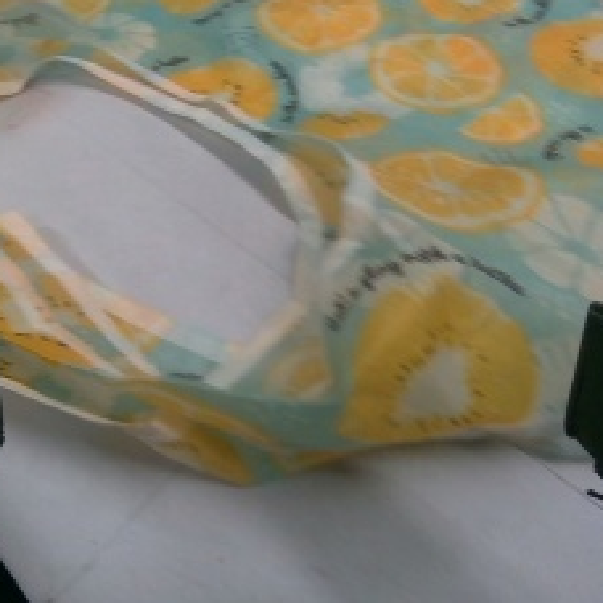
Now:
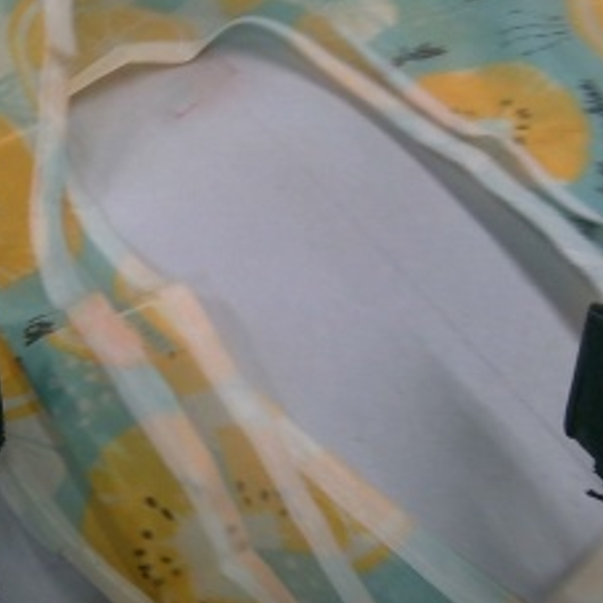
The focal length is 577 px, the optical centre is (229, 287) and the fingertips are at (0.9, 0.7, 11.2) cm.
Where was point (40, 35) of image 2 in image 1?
out of view
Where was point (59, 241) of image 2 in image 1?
out of view
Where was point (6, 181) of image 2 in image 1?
out of view
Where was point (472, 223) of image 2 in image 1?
[207, 155]
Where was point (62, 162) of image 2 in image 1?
out of view
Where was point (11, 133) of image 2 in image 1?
out of view
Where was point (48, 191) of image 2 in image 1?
out of view
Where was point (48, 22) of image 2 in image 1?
out of view
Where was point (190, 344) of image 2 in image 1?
[19, 238]
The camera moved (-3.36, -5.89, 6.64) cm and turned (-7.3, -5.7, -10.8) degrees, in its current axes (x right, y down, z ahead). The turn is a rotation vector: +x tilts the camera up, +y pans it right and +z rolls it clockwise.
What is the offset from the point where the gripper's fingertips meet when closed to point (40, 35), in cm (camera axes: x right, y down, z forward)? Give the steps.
Match in image 1: out of view, so can't triangulate
Estimated depth ≈ 13.4 cm
Right of the camera = (x - centre x) × depth / focal length = (40 - 229) × 13.4 / 577 = -4.4 cm
Down from the camera = (y - centre y) × depth / focal length = (35 - 287) × 13.4 / 577 = -5.9 cm
Offset = (right, down, depth) - fingertips = (-4.4, -5.9, 13.4) - (0.9, 0.7, 11.2) = (-5.3, -6.6, 2.2) cm
Between the fingers? no
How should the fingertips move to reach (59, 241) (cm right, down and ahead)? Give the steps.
Match in image 1: out of view, so can't triangulate
Estimated depth ≈ 12.8 cm
Right of the camera = (x - centre x) × depth / focal length = (59 - 229) × 12.8 / 577 = -3.8 cm
Down from the camera = (y - centre y) × depth / focal length = (241 - 287) × 12.8 / 577 = -1.0 cm
Offset = (right, down, depth) - fingertips = (-3.8, -1.0, 12.8) - (0.9, 0.7, 11.2) = (-4.7, -1.7, 1.6) cm
Between the fingers? no
